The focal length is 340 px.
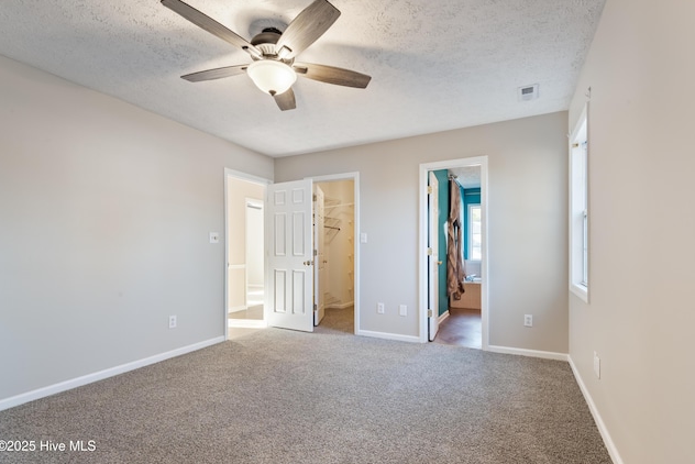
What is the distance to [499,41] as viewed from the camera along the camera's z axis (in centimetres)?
219

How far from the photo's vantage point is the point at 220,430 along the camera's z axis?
2.09m

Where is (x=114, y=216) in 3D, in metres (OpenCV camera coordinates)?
(-2.07, -0.14, 3.03)

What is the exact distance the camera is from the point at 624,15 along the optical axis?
1601 mm

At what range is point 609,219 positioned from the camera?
185cm

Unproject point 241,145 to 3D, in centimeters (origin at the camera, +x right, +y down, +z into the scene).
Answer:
(-138, -112, 442)

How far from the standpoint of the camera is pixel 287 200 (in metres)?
4.70

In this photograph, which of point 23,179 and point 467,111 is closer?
point 23,179

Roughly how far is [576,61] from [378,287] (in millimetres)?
2901

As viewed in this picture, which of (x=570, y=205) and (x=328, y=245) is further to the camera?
(x=328, y=245)

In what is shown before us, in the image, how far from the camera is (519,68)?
2535 millimetres

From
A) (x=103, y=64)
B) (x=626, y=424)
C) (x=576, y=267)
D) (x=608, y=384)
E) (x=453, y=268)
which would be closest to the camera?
(x=626, y=424)

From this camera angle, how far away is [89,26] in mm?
2046

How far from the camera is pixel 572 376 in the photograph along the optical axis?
287 cm

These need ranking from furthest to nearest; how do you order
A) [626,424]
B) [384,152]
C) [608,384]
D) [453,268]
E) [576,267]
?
[453,268]
[384,152]
[576,267]
[608,384]
[626,424]

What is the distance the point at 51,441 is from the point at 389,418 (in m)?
2.01

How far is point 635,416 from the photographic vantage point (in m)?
1.49

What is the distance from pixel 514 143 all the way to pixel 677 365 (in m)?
2.87

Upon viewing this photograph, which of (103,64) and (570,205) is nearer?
(103,64)

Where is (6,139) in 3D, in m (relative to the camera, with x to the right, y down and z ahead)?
(-2.40, -0.65, 2.39)

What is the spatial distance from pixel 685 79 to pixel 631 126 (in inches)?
20.4

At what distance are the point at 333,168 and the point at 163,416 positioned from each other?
3.28 m

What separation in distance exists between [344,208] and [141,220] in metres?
3.59
